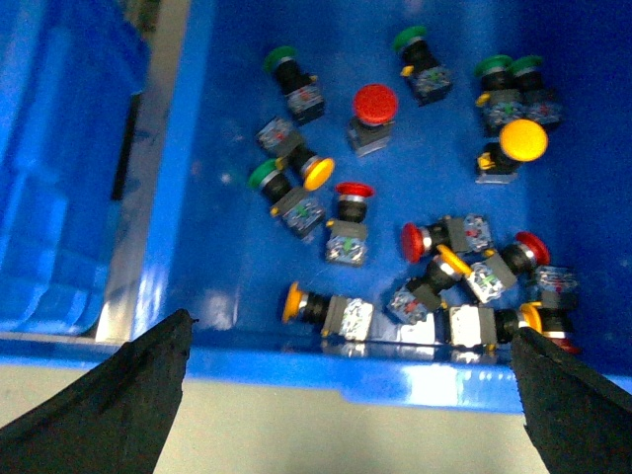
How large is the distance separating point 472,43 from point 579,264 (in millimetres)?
257

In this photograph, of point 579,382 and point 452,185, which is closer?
point 579,382

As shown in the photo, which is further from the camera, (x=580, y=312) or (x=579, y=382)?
(x=580, y=312)

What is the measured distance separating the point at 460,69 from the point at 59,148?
1.249 feet

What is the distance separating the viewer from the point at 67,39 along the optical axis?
279 millimetres

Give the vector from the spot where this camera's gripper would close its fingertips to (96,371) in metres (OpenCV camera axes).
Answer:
(-0.051, 0.004, -0.026)

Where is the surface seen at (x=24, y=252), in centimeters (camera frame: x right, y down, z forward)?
(-18.6, 0.6, 25.0)

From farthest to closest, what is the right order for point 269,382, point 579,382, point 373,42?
point 373,42 → point 269,382 → point 579,382

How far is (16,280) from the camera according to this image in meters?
0.24

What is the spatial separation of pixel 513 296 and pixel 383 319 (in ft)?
0.38

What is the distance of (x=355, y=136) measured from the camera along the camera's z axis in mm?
373

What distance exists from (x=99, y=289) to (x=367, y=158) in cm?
26.9

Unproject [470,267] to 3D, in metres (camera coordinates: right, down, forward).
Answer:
(0.130, 0.021, 0.331)

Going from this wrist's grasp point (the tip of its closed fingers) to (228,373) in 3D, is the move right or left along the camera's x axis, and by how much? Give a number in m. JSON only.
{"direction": "left", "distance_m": 0.051}

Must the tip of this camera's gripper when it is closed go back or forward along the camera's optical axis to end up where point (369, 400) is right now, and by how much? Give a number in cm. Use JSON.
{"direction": "forward", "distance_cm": 8.5}

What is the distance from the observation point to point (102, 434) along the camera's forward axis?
0.212 ft

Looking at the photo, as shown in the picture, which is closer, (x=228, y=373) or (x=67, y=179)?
(x=228, y=373)

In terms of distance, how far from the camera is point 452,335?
31.8 cm

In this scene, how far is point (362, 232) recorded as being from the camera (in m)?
0.34

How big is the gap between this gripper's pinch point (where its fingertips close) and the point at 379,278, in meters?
0.26

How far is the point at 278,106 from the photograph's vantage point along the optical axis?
0.40m

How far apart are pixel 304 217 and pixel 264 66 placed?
0.18 meters

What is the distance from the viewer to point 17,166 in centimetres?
23.6

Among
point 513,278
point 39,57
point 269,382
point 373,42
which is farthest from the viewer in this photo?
point 373,42

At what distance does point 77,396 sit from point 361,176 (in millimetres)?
337

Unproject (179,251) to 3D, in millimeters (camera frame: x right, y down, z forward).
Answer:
(-74, 5, 215)

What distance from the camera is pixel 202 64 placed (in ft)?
0.78
